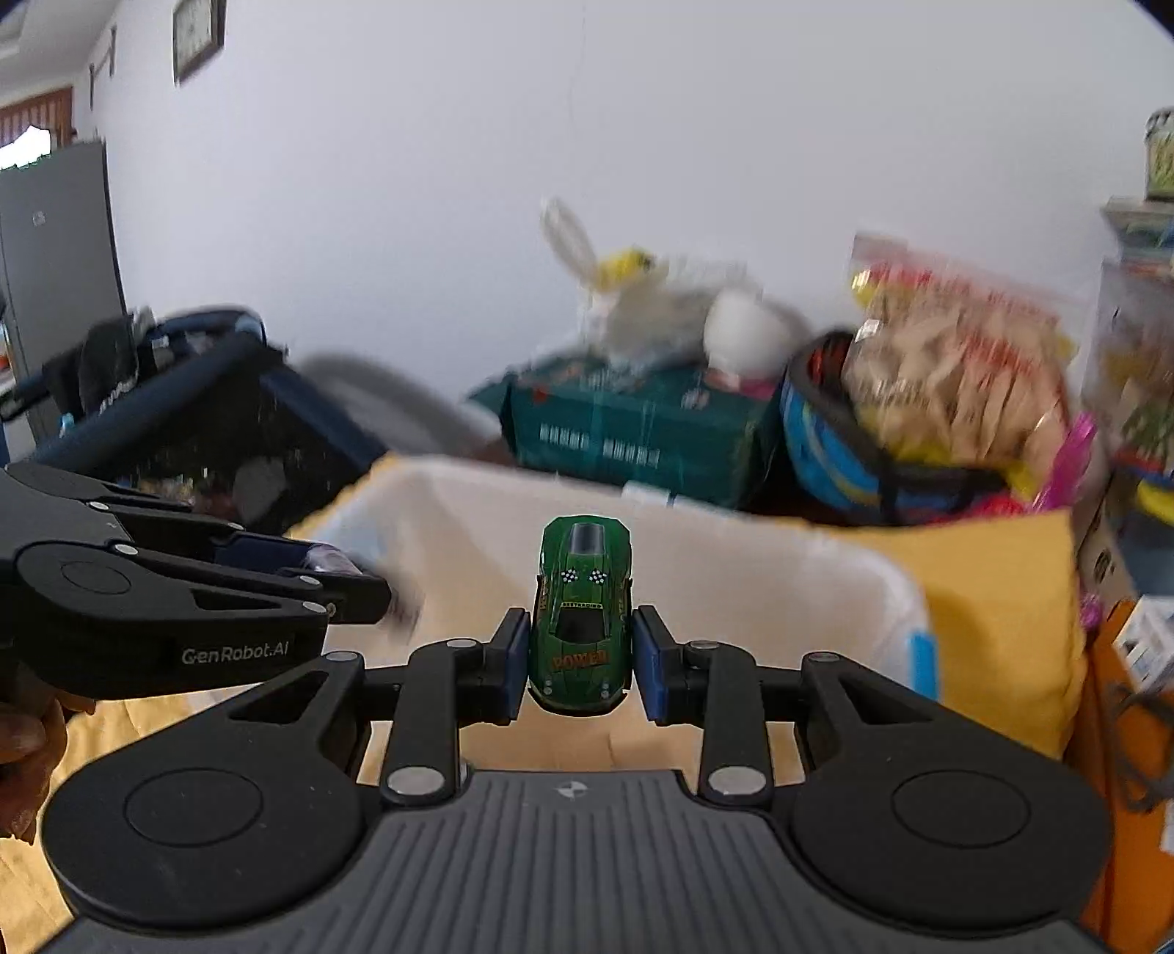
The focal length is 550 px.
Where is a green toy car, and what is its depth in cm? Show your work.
Position in the image: (580, 634)
Edges: (533, 615), (630, 615)
Span in the image = 630 - 533 = 97 px
Actual span ~ 2.3 cm
Distance = focal length * actual span / span in the image = 550 * 2.3 / 97 = 13.0 cm
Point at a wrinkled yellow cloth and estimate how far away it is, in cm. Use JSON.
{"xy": [1000, 581], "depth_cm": 26.5}
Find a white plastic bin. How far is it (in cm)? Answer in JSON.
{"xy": [780, 591], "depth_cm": 22.9}
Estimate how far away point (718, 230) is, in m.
0.526
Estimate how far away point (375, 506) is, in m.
0.255
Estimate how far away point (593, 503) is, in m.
0.246
